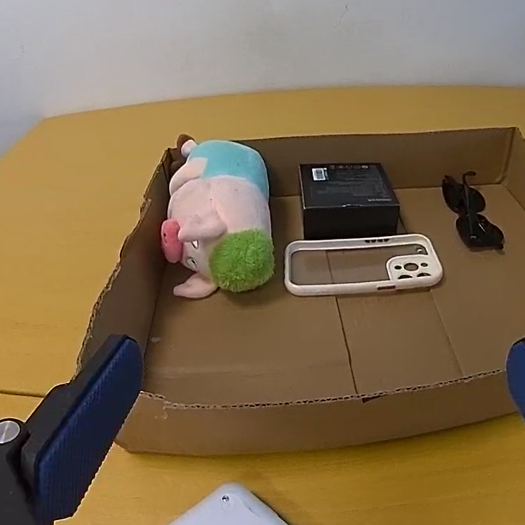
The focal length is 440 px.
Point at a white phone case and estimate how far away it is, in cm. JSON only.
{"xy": [363, 265], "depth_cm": 44.0}
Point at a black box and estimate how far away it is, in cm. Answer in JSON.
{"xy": [348, 198], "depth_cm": 46.2}
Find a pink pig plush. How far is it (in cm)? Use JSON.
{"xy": [221, 212], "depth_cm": 37.4}
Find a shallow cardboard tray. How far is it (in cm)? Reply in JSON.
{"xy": [303, 414], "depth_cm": 22.5}
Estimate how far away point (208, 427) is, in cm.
22.8
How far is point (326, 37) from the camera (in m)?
0.95
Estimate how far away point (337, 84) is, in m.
1.01
